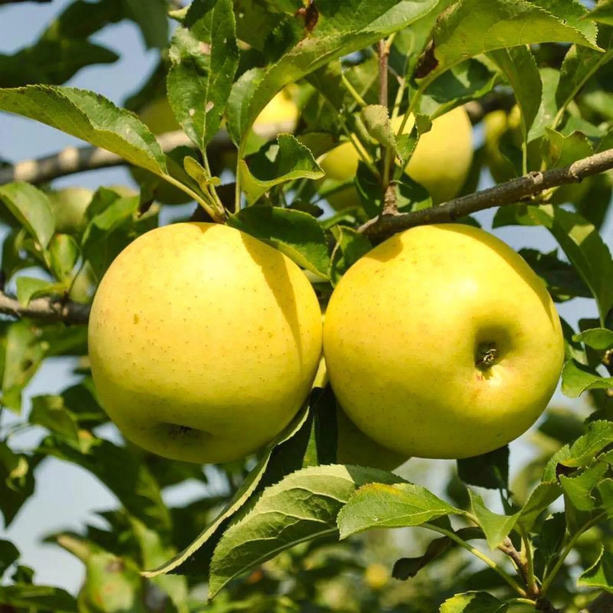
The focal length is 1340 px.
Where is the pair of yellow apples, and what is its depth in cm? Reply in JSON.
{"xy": [379, 341], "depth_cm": 42.5}
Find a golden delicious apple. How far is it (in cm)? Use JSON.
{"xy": [203, 341], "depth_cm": 41.4}
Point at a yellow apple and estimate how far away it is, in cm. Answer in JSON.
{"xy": [443, 343], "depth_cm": 41.9}
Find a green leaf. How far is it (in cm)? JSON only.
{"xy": [288, 518], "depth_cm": 42.9}
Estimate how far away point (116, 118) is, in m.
0.46
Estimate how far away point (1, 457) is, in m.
0.60
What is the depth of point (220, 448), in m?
0.45
